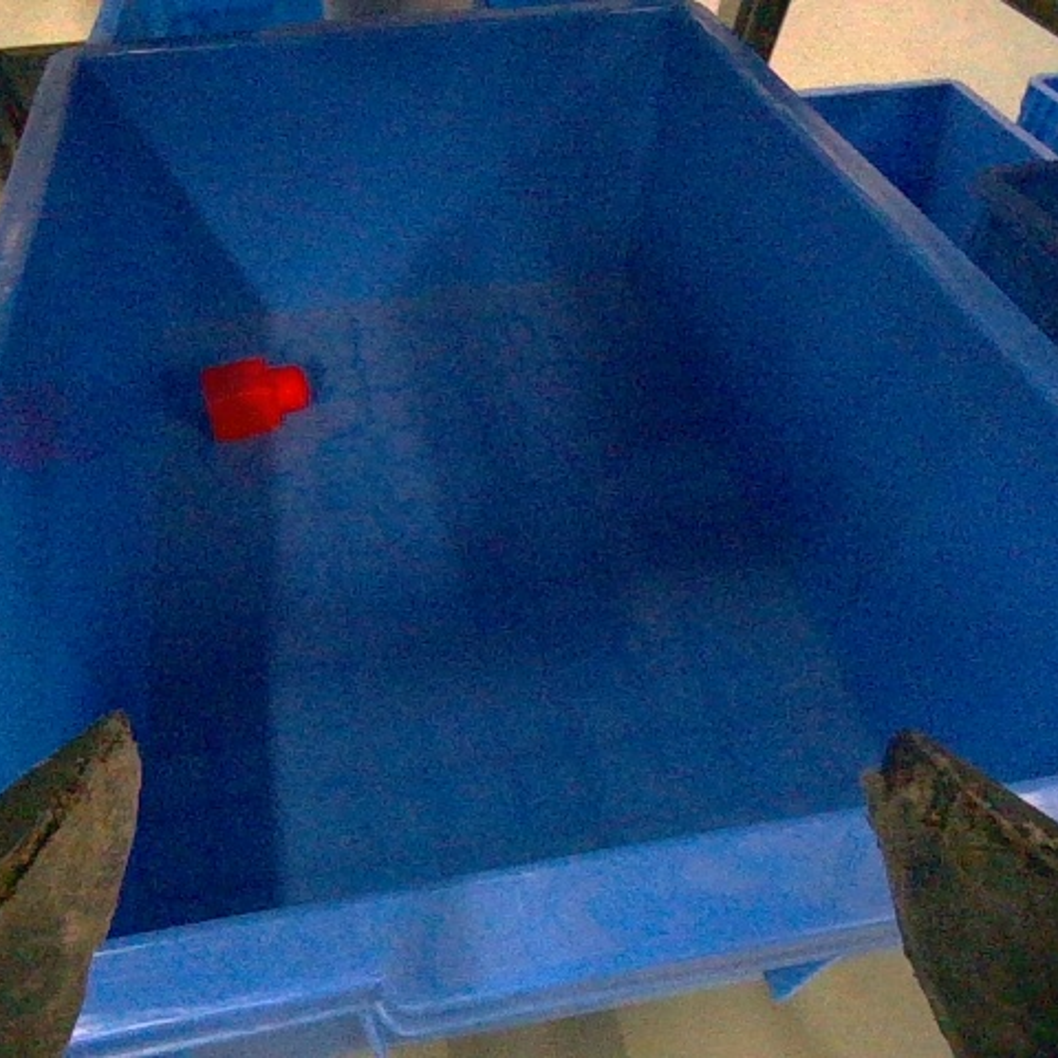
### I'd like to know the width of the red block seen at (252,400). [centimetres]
6.1 centimetres

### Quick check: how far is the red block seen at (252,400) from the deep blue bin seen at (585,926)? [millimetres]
391 millimetres

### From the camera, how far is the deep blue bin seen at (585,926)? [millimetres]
164 millimetres

